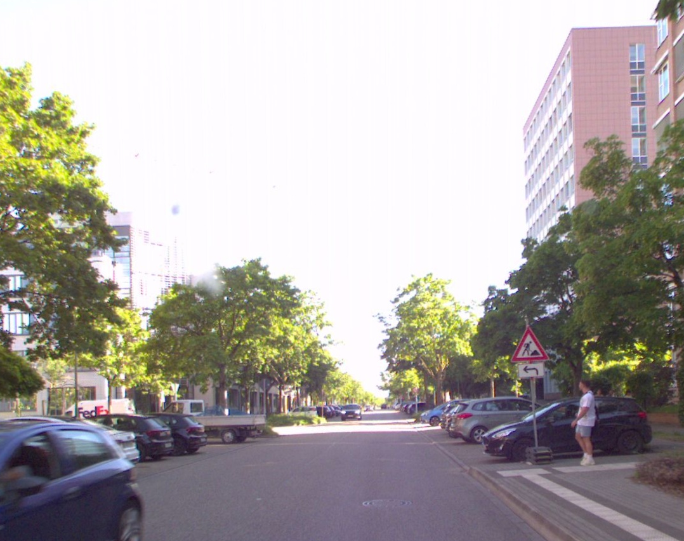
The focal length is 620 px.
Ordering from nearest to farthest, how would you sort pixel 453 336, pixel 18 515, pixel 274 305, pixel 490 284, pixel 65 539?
pixel 18 515 → pixel 65 539 → pixel 490 284 → pixel 274 305 → pixel 453 336

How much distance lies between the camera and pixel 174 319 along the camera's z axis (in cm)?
3271

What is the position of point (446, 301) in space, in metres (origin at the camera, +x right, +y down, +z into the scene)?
(8.61, 2.61, 50.50)

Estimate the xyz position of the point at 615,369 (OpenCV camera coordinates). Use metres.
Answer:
(16.71, 5.89, 36.26)

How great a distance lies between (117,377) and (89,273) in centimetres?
2253

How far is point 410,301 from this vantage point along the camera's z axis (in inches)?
2072

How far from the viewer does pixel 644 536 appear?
5.39 meters

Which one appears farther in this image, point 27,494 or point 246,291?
point 246,291

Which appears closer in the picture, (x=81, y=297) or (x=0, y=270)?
(x=0, y=270)

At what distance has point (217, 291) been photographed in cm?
3252

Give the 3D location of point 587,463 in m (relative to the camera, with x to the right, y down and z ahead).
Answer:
(4.88, 3.71, 11.45)

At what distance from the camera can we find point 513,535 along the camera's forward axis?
659 cm

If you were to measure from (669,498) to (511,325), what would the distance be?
22.3m

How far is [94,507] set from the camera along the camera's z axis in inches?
213

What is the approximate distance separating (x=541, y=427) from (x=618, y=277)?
7.15 metres

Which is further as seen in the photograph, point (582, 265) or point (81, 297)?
point (81, 297)

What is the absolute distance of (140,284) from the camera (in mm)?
66011

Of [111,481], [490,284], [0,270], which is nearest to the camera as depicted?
[111,481]

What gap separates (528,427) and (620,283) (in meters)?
6.35

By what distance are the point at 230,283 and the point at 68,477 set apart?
3033 cm

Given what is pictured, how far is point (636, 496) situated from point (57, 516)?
685cm

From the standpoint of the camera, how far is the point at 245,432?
26.7 m

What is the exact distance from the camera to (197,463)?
17.0 metres
